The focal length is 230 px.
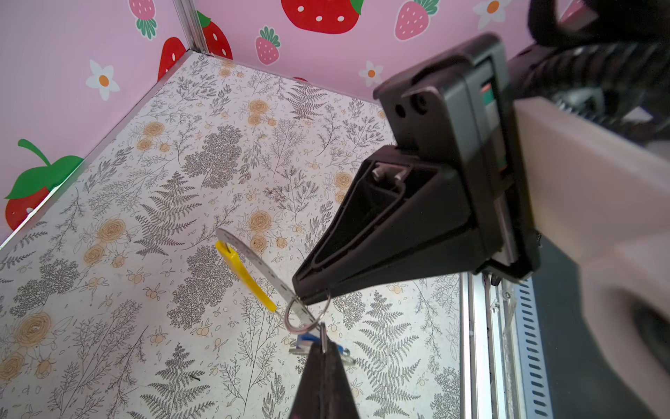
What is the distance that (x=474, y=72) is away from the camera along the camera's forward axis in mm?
74

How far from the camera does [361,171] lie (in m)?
0.139

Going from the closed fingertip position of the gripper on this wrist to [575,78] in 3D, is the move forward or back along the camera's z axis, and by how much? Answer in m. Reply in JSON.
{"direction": "back", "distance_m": 0.023}

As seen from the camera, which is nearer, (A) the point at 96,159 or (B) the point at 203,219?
(B) the point at 203,219

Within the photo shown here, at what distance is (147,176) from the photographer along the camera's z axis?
43.7 cm

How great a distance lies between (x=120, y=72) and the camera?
0.486 meters

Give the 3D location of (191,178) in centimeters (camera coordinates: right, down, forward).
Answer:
(-25.4, -7.3, 44.4)

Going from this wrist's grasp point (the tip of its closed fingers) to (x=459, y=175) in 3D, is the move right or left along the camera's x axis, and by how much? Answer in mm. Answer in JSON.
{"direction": "right", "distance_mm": 50}

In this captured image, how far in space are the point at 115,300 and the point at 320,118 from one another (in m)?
0.491

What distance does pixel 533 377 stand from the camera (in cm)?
35.7

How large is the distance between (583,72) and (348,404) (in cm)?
11.1

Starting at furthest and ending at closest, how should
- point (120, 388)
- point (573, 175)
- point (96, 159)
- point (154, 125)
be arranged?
point (154, 125) → point (96, 159) → point (120, 388) → point (573, 175)

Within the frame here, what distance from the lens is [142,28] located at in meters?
0.504

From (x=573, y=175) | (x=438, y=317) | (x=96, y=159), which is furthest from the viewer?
(x=96, y=159)

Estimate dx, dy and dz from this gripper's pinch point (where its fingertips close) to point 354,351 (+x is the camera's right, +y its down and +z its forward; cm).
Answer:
(4.4, 13.1, 25.3)

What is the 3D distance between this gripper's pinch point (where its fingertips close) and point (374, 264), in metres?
0.040

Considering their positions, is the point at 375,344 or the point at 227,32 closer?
the point at 375,344

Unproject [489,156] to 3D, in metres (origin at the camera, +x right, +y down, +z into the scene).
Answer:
(0.059, -0.021, 0.084)

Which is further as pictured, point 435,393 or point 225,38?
point 225,38

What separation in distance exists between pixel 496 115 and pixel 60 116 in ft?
2.064

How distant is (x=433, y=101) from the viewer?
3.06 inches

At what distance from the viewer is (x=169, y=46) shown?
58.1 cm

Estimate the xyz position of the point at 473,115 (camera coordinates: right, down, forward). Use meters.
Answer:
(0.049, -0.032, 0.077)

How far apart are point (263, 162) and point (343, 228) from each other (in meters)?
0.394

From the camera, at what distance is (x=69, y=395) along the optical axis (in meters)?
0.291

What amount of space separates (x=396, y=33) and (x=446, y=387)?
2.086 ft

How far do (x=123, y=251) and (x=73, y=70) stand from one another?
0.317m
